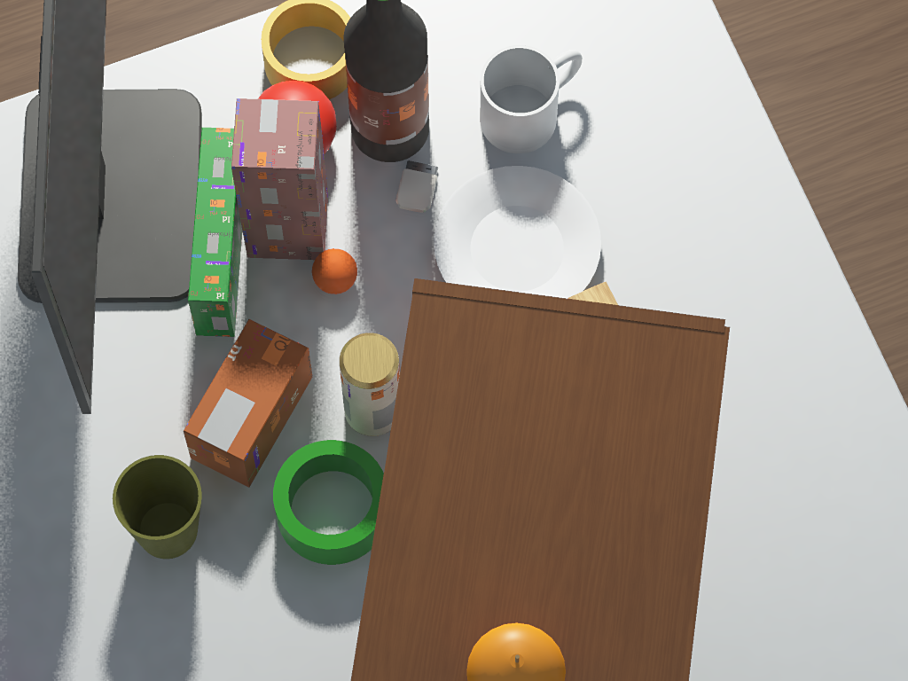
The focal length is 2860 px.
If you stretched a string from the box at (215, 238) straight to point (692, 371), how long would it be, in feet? Approximately 2.8 ft.
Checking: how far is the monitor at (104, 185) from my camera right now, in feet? Maybe 8.9 ft.
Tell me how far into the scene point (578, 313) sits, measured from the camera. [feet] 6.2 ft.
